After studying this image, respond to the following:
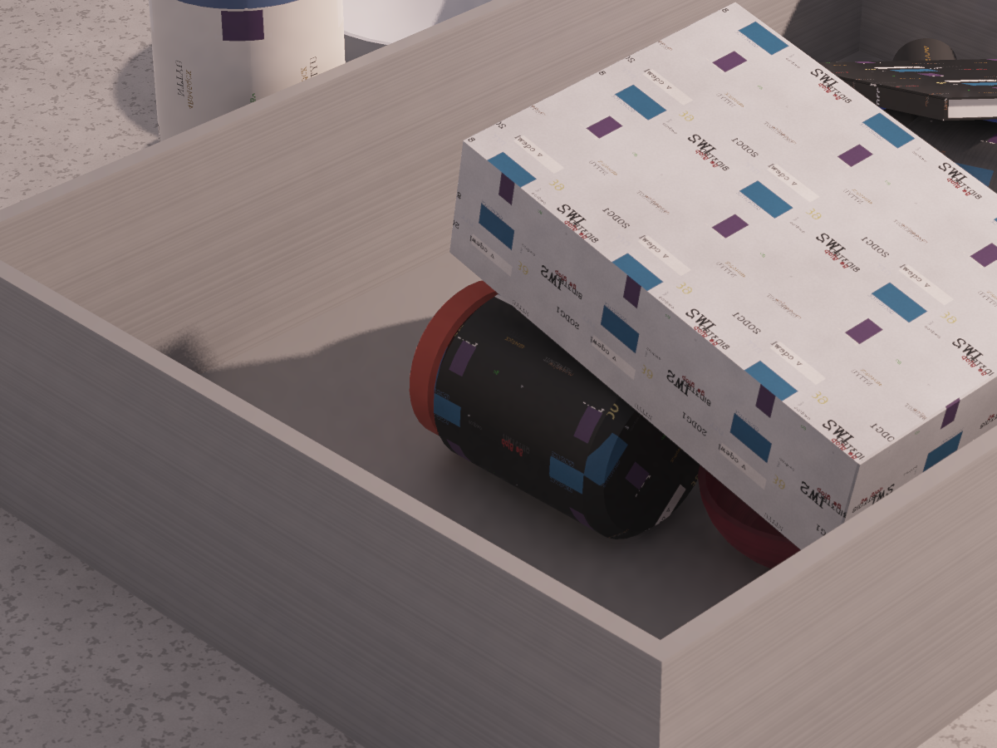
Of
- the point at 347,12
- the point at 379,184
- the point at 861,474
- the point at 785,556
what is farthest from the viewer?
the point at 347,12

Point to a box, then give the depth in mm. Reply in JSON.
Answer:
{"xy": [748, 265], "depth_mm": 1142}

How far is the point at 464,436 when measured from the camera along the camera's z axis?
1225mm

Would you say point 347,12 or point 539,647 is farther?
point 347,12

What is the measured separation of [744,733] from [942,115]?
14.32 inches

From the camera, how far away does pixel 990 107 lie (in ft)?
4.190

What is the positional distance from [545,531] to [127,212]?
226mm

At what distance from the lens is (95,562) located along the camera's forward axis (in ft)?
3.955

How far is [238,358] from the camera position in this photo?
1341 millimetres

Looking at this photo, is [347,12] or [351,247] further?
[347,12]

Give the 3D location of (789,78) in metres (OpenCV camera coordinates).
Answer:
(0.121, -0.123, 1.225)

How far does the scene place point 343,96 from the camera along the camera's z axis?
1.329 m

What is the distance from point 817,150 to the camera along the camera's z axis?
1.194 m

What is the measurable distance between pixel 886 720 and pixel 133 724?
0.932ft

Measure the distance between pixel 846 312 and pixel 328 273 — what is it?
32.0 centimetres

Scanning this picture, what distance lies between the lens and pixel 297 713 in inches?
44.39

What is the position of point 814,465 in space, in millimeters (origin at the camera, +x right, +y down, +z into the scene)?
(117, 34, 1093)

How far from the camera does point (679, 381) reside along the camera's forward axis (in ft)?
3.725
